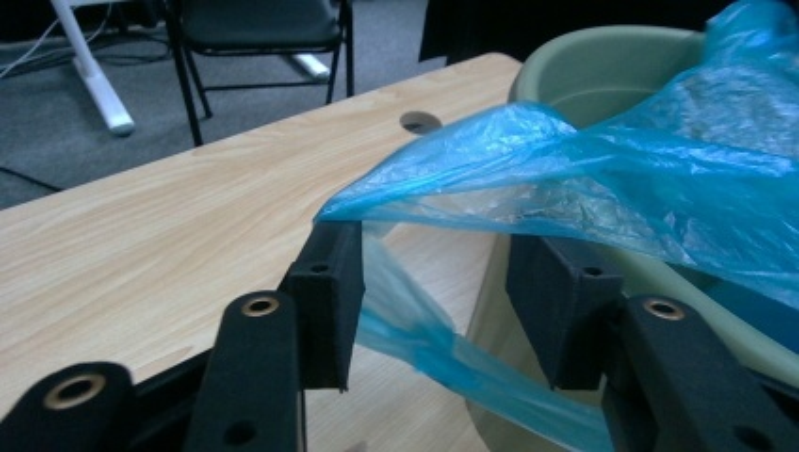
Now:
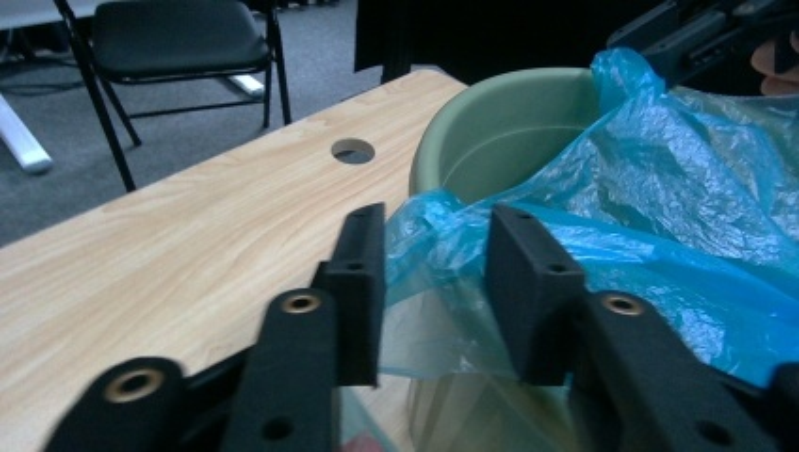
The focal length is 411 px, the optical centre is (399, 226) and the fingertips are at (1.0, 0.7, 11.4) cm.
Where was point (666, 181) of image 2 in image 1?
[762, 124]
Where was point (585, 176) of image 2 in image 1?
[677, 118]
